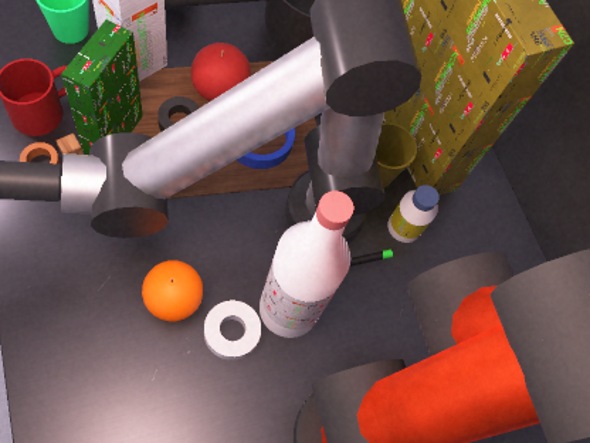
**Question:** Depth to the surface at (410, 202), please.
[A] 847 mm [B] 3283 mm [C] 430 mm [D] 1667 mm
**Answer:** A

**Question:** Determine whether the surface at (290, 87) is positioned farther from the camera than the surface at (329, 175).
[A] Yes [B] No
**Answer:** B

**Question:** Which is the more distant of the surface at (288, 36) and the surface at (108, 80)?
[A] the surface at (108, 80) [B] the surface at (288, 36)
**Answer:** B

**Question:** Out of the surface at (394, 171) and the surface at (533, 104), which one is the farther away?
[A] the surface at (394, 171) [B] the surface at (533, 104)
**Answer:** B

